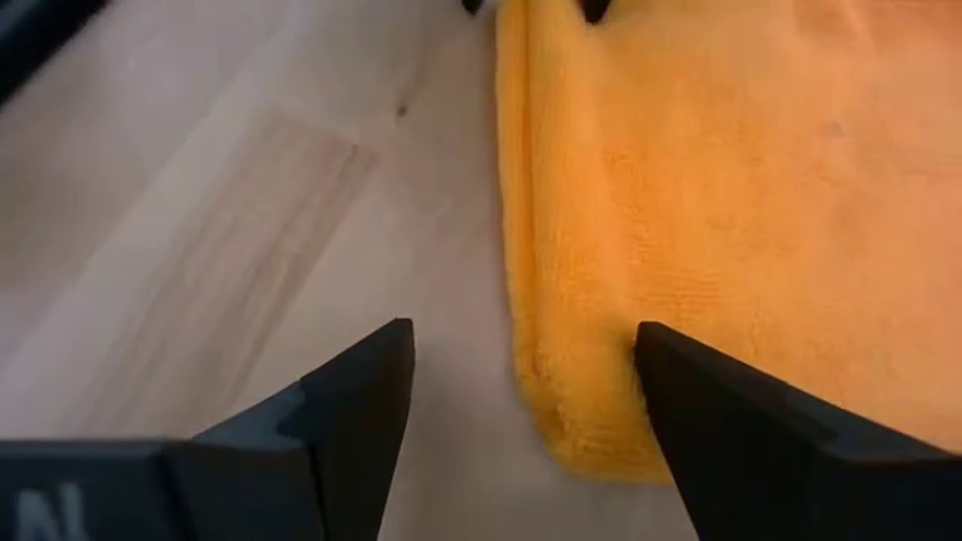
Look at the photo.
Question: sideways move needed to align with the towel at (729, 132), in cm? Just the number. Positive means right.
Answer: 6.1

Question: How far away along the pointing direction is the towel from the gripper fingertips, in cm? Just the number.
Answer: 5.1

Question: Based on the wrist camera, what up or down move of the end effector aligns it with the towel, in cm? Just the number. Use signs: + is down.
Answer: -4.4

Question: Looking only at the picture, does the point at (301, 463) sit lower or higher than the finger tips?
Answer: lower

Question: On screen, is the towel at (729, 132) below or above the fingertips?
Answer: above

